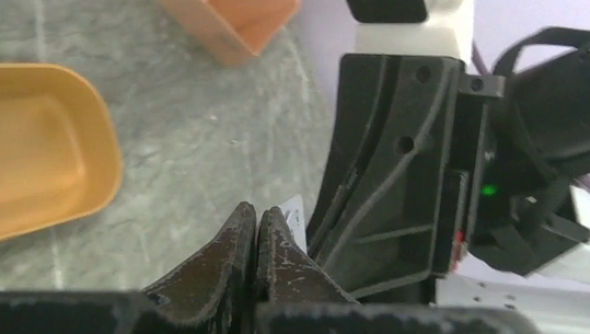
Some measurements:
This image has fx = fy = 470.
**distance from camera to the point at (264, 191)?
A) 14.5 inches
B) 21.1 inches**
B

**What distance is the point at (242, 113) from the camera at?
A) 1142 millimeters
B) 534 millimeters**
B

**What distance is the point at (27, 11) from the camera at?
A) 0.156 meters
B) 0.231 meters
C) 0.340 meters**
C

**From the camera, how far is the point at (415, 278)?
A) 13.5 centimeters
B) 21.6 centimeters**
B

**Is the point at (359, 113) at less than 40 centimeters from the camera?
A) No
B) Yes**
B

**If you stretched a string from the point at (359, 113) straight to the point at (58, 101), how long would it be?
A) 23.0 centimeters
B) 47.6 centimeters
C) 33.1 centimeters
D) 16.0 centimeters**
A

